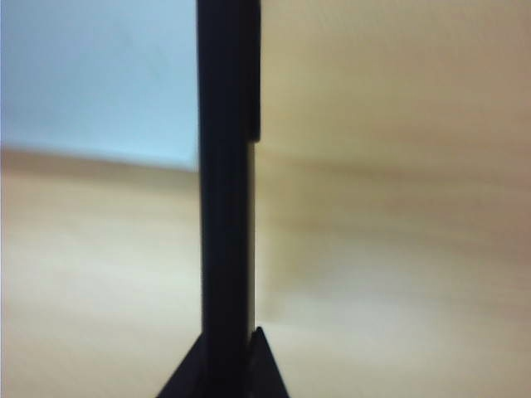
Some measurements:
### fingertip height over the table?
About 0.121 metres

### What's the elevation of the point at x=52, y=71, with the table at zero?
About 0.016 metres

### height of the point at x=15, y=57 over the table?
About 0.016 metres

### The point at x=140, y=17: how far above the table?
About 0.015 metres

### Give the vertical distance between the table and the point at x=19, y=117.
About 0.017 metres

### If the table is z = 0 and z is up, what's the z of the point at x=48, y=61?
About 0.016 metres

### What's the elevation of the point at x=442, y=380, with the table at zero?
About 0.000 metres

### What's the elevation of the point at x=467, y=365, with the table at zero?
About 0.000 metres

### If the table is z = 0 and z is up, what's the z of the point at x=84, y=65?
About 0.016 metres

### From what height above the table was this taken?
About 0.214 metres

